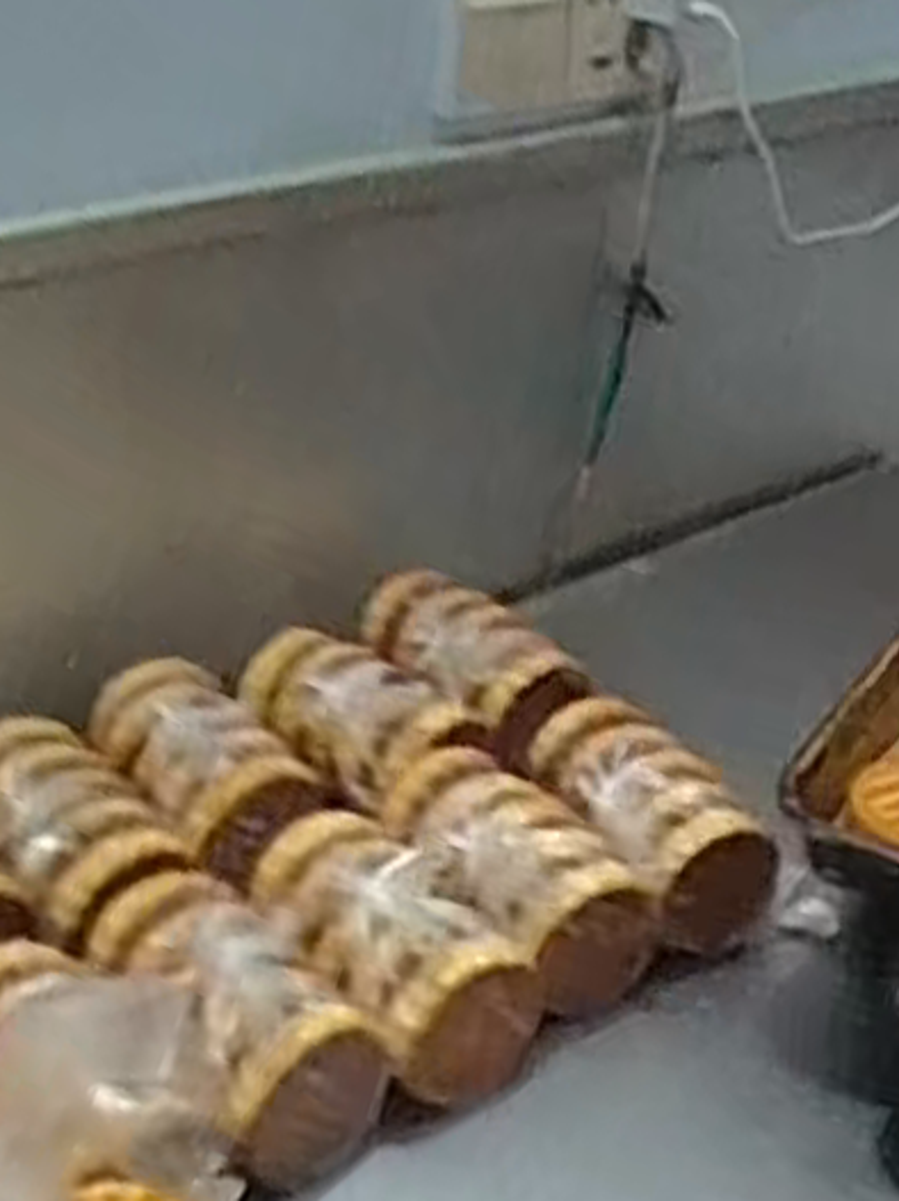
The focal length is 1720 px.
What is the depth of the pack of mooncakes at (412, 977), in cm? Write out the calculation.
Opposite edges: (297, 818), (506, 1084)
Real span ≈ 16.1 cm
Span in the image = √((506 - 297)² + (1084 - 818)²) = 338 px
Distance from the camera = focal length · real span / span in the image = 1720 · 16.1 / 338 = 81.9 cm
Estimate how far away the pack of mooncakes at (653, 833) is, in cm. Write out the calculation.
Opposite edges: (568, 702), (750, 929)
Real span ≈ 15.7 cm
Span in the image = √((750 - 568)² + (929 - 702)²) = 291 px
Distance from the camera = focal length · real span / span in the image = 1720 · 15.7 / 291 = 92.8 cm
